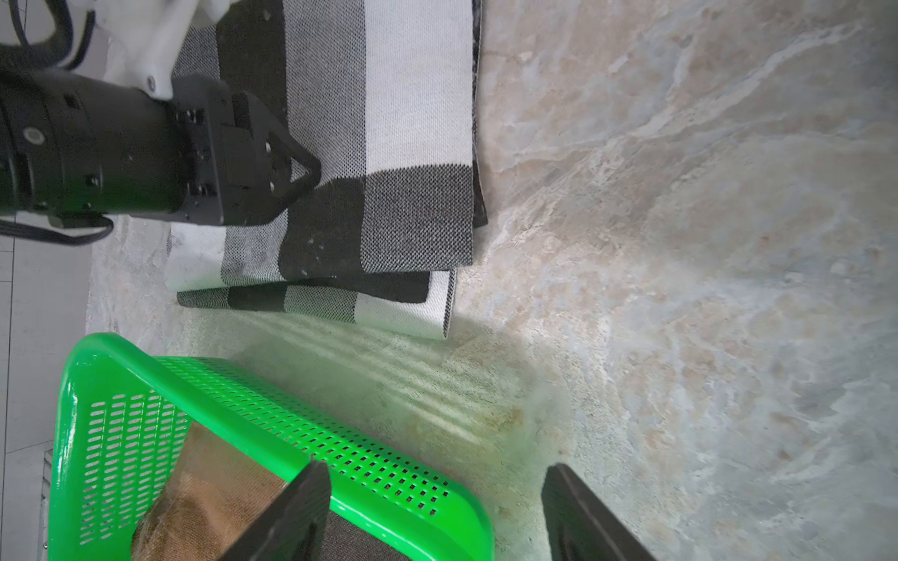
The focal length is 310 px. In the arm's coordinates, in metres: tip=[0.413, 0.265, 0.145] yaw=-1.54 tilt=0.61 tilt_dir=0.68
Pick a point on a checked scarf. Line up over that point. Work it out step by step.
Checked scarf: pixel (388, 146)
Spot straight below the gripper: (516, 370)
Gap right in the image ≈ -0.088 m
Gap up in the image ≈ 0.148 m
Image right, in the arm's axes = (cos(yaw), sin(yaw)) = (cos(-1.54), sin(-1.54)) = (0.031, -1.000)
Image up, in the arm's axes = (-sin(yaw), cos(yaw)) = (1.000, 0.031)
Move = gap right × image right + gap up × image up = -0.088 × (0.031, -1.000) + 0.148 × (1.000, 0.031) = (0.145, 0.093) m
Target = tip + move = (0.413, 0.265) + (0.145, 0.093) = (0.558, 0.358) m
Length of the move = √(0.145² + 0.093²) = 0.172 m
Lined up to begin with (within 0.02 m)? 0.172 ≥ 0.02, so no
